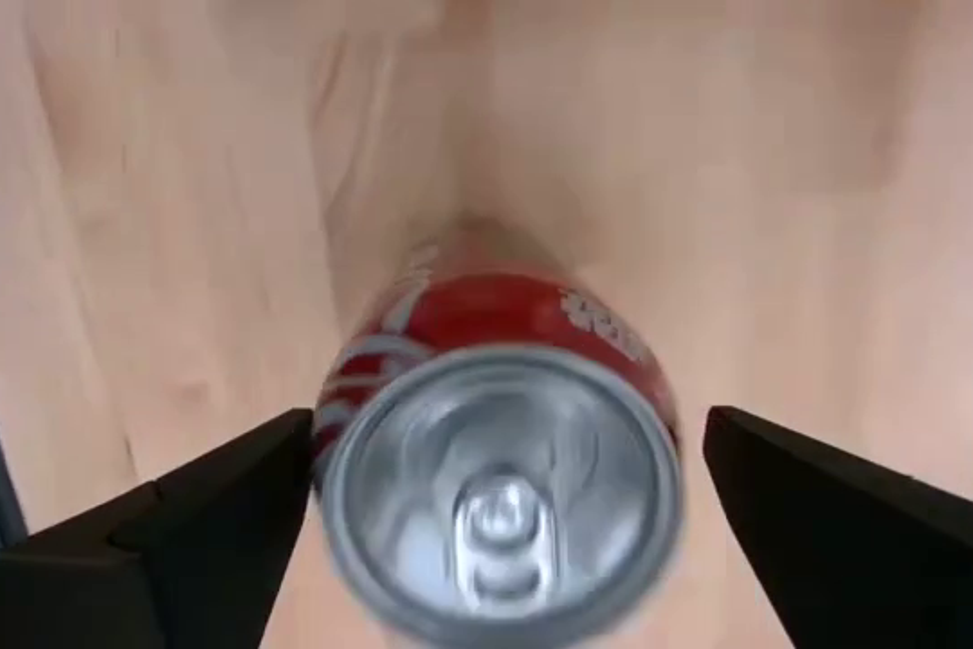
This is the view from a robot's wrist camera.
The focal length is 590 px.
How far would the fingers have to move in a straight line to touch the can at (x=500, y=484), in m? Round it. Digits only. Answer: 0.02
